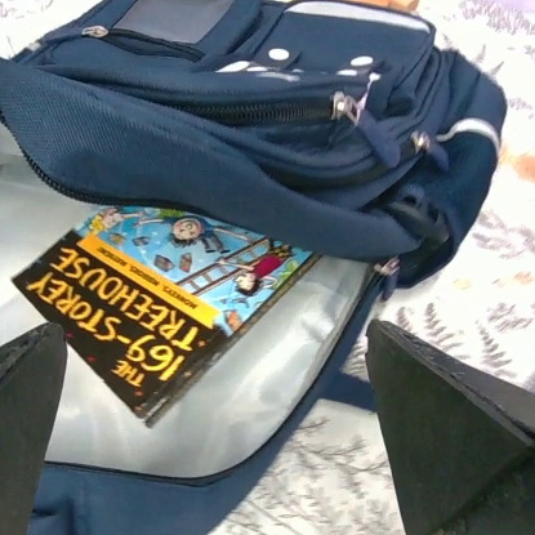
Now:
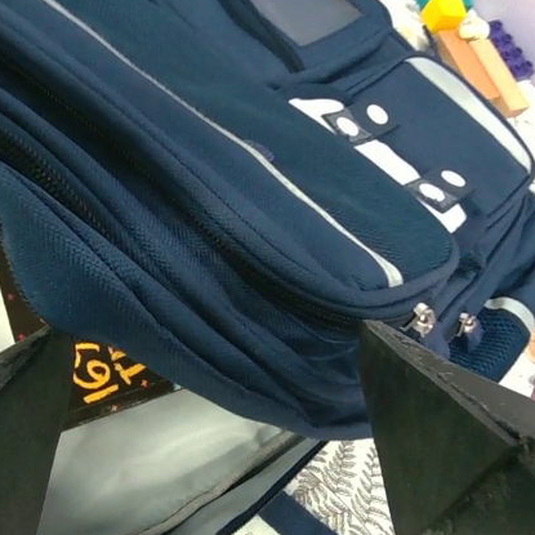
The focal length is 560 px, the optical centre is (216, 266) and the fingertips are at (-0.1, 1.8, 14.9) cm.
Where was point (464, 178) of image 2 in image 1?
[371, 56]
